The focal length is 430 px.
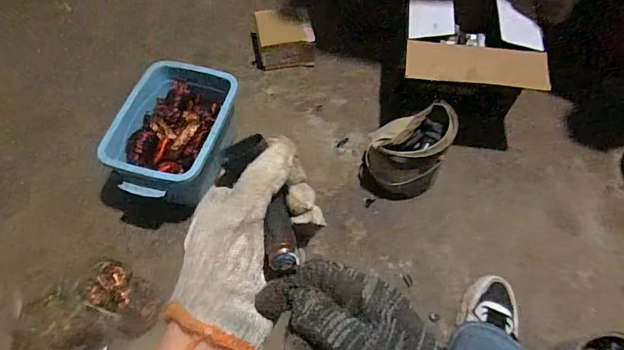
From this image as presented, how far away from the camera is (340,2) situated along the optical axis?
3.292 ft

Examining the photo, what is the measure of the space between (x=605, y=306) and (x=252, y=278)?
75.4 centimetres

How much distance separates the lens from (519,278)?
808 millimetres

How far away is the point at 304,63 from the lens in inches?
39.95

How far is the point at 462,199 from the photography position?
89.5cm

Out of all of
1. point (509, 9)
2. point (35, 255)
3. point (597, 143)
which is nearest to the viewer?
point (509, 9)

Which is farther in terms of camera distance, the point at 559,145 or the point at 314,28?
the point at 314,28

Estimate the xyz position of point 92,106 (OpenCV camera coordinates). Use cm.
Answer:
(-58.4, -18.5, 114.2)

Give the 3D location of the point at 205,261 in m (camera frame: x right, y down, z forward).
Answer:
(-0.061, 0.050, 0.248)

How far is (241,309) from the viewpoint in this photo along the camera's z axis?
249 mm

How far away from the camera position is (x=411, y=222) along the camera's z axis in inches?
34.01

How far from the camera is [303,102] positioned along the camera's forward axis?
0.984 m

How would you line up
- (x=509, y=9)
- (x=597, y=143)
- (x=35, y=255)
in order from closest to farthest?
(x=509, y=9) < (x=597, y=143) < (x=35, y=255)

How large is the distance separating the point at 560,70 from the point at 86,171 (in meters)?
1.182

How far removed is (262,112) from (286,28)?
23.3 centimetres

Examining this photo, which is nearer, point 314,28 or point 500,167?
point 500,167

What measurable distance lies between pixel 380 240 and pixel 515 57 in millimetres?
423

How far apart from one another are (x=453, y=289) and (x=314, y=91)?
1.732 ft

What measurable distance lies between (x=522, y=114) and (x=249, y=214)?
34.61 inches

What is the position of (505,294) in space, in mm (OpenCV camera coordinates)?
(339, 210, 745)

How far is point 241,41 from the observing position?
42.57 inches

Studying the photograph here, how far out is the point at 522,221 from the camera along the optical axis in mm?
855
